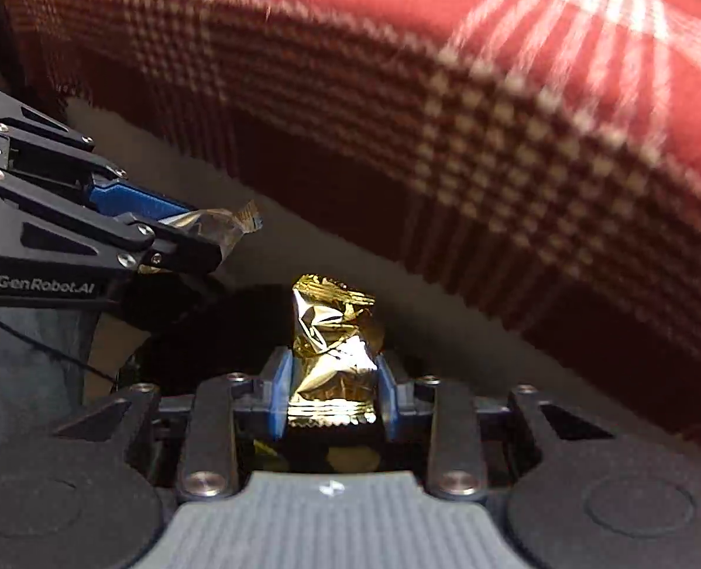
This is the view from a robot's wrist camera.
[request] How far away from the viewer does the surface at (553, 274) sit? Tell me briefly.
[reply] 184 mm or so.
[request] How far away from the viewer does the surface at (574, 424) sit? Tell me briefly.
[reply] 76 mm or so.
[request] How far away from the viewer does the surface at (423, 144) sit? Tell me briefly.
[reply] 176 mm or so.
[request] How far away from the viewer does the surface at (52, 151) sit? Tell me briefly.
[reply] 146 mm or so.
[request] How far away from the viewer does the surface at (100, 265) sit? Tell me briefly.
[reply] 121 mm or so.
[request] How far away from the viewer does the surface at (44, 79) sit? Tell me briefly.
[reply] 358 mm or so.
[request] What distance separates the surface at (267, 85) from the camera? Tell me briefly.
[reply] 203 mm.
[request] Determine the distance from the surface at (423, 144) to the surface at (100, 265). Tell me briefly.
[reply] ~134 mm
